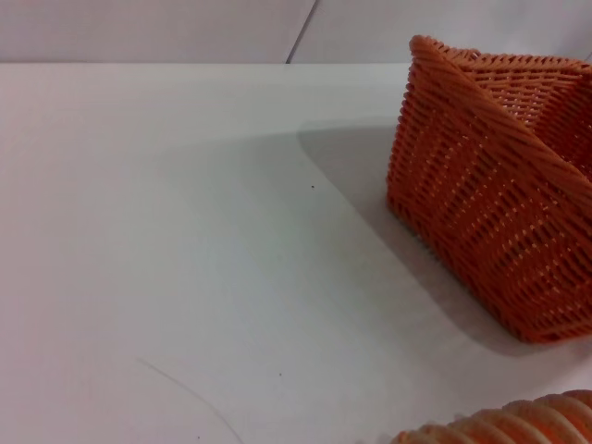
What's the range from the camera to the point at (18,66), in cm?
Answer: ~30.4cm.
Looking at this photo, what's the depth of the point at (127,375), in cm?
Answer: ~20.2cm.
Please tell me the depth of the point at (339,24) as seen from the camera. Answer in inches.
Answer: ~18.2in.
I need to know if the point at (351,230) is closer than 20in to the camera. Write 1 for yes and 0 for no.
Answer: 1
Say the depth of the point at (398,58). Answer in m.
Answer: ~0.569m.
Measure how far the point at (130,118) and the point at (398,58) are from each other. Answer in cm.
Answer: ~34.0cm.
